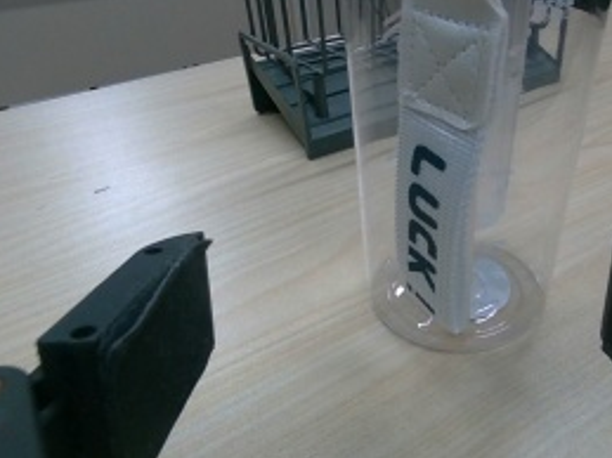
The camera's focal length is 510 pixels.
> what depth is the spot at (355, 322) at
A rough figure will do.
About 197 mm.
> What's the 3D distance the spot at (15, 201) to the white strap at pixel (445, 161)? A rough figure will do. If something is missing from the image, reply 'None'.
About 276 mm.
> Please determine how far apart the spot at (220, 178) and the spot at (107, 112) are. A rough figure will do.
About 168 mm.
